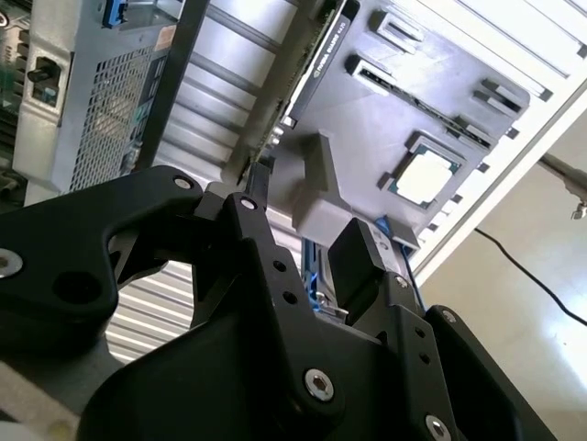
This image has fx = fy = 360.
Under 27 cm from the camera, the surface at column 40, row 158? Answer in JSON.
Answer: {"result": true}
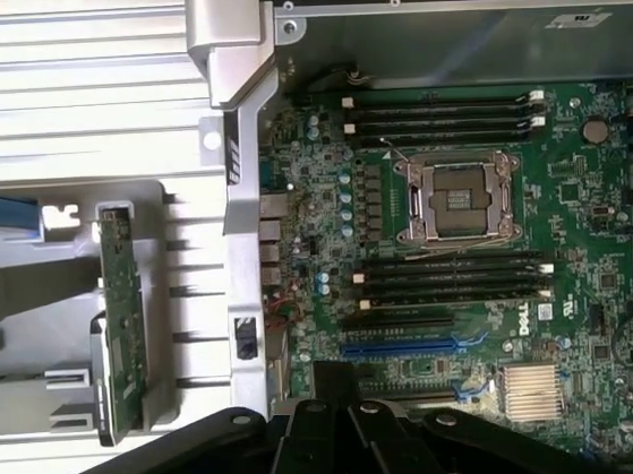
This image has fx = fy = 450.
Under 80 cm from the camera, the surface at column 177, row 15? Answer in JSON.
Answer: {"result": true}
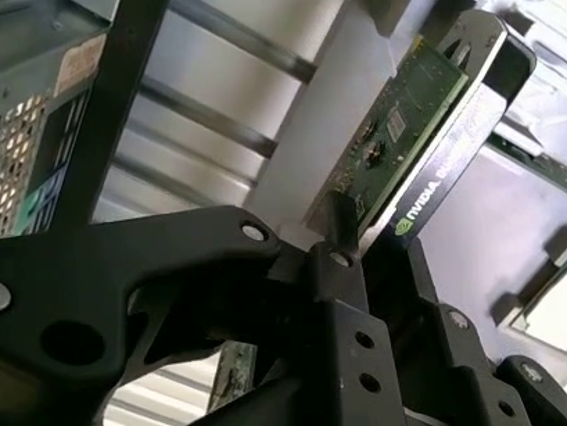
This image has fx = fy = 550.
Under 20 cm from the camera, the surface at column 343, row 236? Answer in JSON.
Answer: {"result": true}
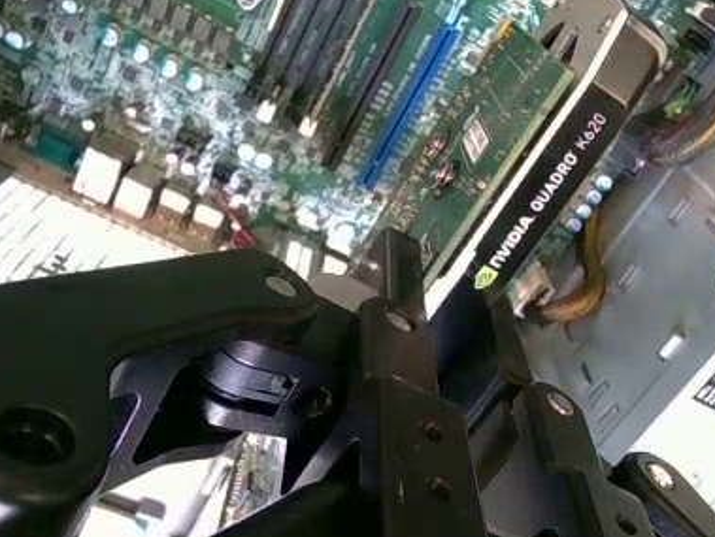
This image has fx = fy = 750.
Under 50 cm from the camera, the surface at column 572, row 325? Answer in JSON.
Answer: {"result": true}
